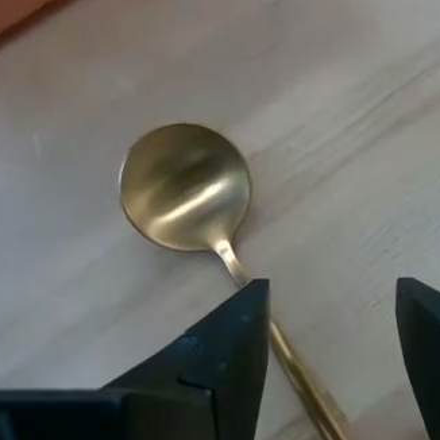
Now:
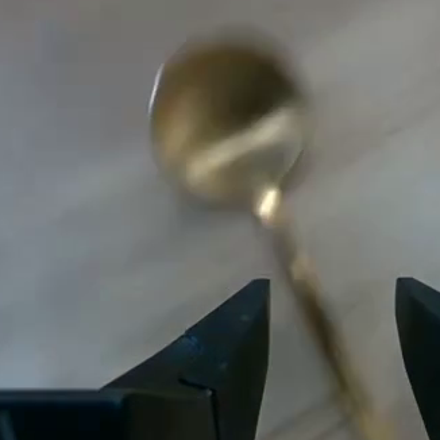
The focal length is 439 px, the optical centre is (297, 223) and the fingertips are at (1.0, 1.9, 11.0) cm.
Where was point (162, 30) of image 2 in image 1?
[125, 127]
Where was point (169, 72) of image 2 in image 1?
[131, 153]
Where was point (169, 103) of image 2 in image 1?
[131, 179]
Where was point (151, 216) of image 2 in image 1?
[131, 272]
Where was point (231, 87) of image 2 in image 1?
[178, 160]
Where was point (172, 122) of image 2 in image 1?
[136, 193]
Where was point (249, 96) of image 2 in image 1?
[194, 165]
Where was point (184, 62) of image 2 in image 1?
[141, 143]
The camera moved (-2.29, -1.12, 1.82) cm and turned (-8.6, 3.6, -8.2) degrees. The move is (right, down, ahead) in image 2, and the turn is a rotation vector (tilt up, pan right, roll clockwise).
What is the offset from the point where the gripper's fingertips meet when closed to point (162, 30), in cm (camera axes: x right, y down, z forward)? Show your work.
Match in image 1: (125, 127)
Lens distortion: small
Without the rotation = (125, 127) rotated by (8.6, -3.6, 8.2) degrees = (104, 23)
Disparity in x = 104 − 162 = -58 px
Pixels from centre = 104 − 297 = -193 px
Depth = (focal length × move right − pixels from centre × move ahead) ÷ disparity = (439 × (-2.29) − (-193) × 1.82) ÷ (-58) = (-1005.31 − (-351.26)) ÷ (-58) = -654.05 ÷ (-58) = 11.3 cm
Right of the camera = (x − centre x) × depth ÷ focal length = (162 − 297) × 11.3 ÷ 439 = -3.5 cm
Down from the camera = (y − centre y) × depth ÷ focal length = (30 − 223) × 11.3 ÷ 439 = -5.0 cm
Offset = (right, down, depth) − fingertips = (-3.5, -5.0, 11.3) − (1.0, 1.9, 11.0) = (-4.5, -6.9, 0.3) cm
Between the fingers? no
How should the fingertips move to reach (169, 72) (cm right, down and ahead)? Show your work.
Match in image 1: (131, 153)
Lens distortion: small
Without the rotation = (131, 153) rotated by (8.6, -3.6, 8.2) degrees = (109, 54)
Disparity in x = 109 − 169 = -60 px
Pixels from centre = 109 − 297 = -188 px
Depth = (focal length × move right − pixels from centre × move ahead) ÷ disparity = (439 × (-2.29) − (-188) × 1.82) ÷ (-60) = (-1005.31 − (-342.16)) ÷ (-60) = -663.15 ÷ (-60) = 11.1 cm
Right of the camera = (x − centre x) × depth ÷ focal length = (169 − 297) × 11.1 ÷ 439 = -3.2 cm
Down from the camera = (y − centre y) × depth ÷ focal length = (72 − 223) × 11.1 ÷ 439 = -3.8 cm
Offset = (right, down, depth) − fingertips = (-3.2, -3.8, 11.1) − (1.0, 1.9, 11.0) = (-4.2, -5.7, 0.1) cm
Between the fingers? no
